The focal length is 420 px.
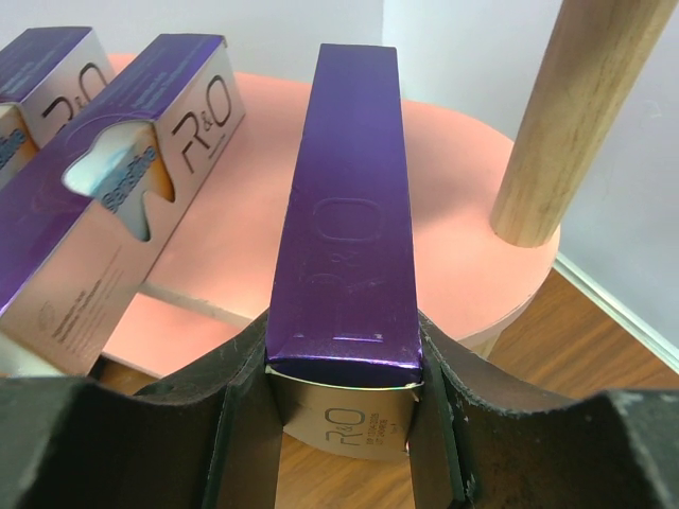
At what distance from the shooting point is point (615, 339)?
14.73 inches

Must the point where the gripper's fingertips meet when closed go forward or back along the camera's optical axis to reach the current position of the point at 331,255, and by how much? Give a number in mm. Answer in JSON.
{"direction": "back", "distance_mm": 28}

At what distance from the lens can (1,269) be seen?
5.21 inches

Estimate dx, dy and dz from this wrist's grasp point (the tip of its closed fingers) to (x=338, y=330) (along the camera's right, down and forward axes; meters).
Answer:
(-0.001, 0.000, -0.044)

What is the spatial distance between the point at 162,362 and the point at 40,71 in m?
0.223

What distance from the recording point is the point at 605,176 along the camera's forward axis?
39.7 cm

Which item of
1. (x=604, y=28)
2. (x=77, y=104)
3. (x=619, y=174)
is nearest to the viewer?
(x=604, y=28)

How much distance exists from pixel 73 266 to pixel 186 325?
0.228m

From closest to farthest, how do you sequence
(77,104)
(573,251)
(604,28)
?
(604,28) → (77,104) → (573,251)

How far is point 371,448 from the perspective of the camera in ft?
0.419

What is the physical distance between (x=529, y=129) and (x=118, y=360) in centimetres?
35.5

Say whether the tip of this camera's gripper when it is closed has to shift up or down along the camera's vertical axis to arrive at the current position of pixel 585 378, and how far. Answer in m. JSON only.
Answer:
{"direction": "down", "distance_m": 0.082}

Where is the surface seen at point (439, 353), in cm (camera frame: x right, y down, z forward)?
(2.1, 2.1, 9.6)

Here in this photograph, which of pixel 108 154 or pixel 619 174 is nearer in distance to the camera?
pixel 108 154

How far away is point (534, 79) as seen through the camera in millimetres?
421

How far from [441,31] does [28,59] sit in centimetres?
44.6

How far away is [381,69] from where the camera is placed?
0.632 ft

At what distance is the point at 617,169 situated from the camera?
383 mm

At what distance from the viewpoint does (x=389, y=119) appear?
0.168m

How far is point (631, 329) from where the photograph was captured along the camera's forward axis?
0.393 m

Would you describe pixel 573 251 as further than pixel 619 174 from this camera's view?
Yes

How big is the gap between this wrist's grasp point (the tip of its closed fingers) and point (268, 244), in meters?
0.066

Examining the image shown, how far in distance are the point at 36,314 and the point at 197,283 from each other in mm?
62

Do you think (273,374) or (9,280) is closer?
(273,374)

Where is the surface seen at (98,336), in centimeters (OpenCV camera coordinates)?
(-9.8, 3.0, 16.1)

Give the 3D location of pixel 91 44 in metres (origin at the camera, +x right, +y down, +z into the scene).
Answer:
(-0.152, -0.128, 0.244)

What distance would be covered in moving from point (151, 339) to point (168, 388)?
31.7 cm
